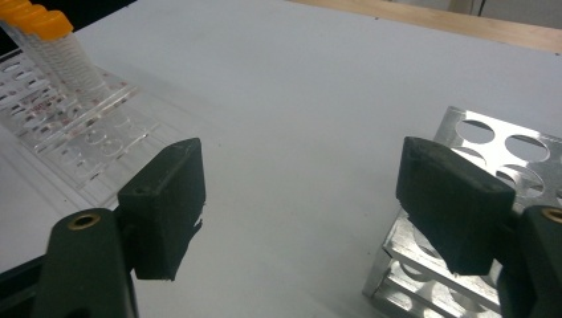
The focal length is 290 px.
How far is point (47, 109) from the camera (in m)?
0.21
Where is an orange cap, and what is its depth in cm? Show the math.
Location: (52, 27)
Edges: (36, 33), (66, 18)
Size in pixels = sqrt((66 - 36)^2 + (33 - 18)^2) = 34 px
Actual size: about 2.0 cm
Distance from the camera = focal length * actual size / size in pixels = 290 * 2.0 / 34 = 17.1 cm
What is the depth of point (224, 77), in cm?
33.5
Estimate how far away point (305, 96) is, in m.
0.30
